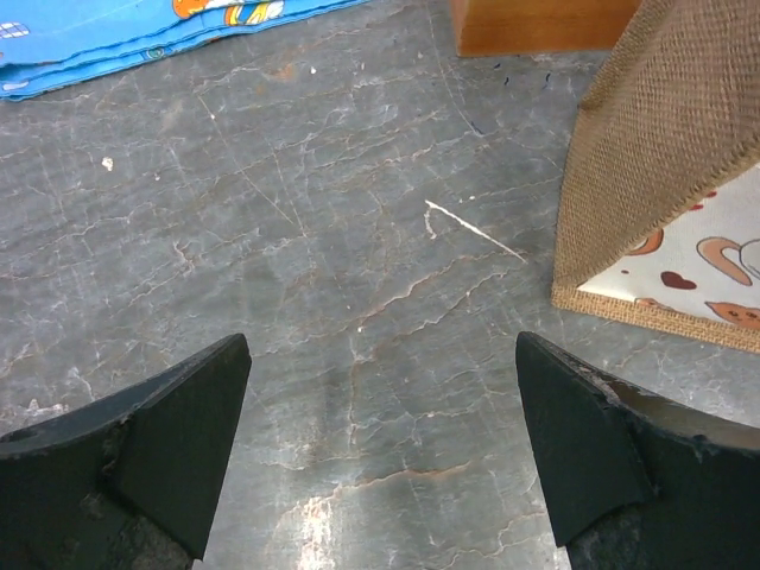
The bag at column 658, row 226 lies to the gripper's right.
Ignoring sideways offset, the bag at column 658, row 226 is ahead of the fingertips along the gripper's pointing direction by 4 cm.
